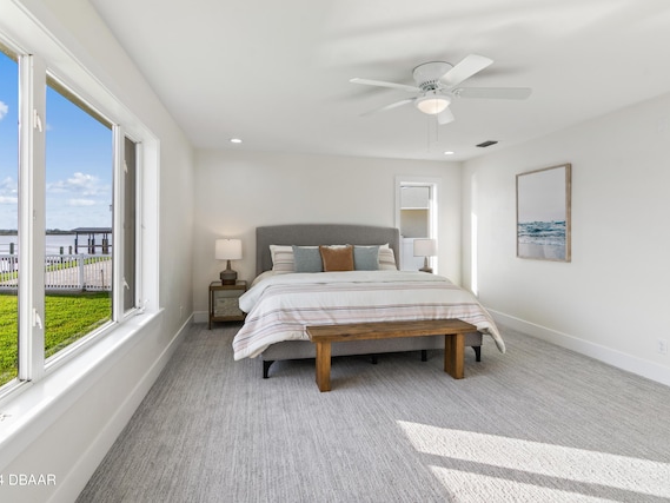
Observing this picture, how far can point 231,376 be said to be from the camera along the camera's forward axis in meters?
3.13

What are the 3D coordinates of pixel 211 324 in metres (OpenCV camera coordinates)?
(-1.57, 0.93, 4.70)

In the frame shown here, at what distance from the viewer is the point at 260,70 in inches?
103

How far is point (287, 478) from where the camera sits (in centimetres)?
180

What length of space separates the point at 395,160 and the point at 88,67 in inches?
173

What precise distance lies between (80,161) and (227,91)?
1.33 m

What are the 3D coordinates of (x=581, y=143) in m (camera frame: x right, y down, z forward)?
(2.52, -1.11, 3.75)

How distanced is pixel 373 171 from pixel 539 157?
88.0 inches

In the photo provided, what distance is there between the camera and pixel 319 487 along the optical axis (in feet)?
5.71

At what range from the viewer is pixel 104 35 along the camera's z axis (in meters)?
2.04

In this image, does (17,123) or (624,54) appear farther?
(624,54)

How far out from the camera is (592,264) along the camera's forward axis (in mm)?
3645

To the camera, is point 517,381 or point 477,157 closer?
point 517,381

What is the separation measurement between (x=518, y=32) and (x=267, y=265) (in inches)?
154

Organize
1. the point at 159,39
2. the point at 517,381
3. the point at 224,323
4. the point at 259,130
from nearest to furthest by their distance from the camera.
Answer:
the point at 159,39, the point at 517,381, the point at 259,130, the point at 224,323

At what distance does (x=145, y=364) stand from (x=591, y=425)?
3072 millimetres

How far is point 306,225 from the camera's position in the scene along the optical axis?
17.4 feet

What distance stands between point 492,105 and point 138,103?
2.91 metres

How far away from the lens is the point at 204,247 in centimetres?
511

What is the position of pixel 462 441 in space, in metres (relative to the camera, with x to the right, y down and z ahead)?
(0.74, 1.10, 2.13)

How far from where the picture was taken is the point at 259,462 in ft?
6.35

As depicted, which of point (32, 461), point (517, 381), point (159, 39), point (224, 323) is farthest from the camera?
point (224, 323)

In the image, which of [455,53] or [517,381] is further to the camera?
[517,381]
